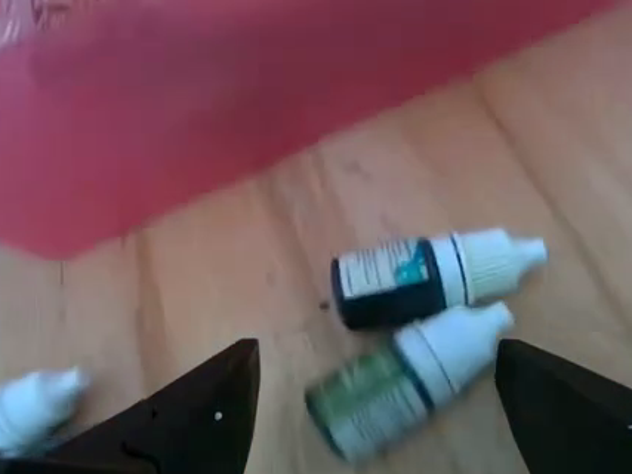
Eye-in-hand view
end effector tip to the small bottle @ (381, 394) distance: 12 mm
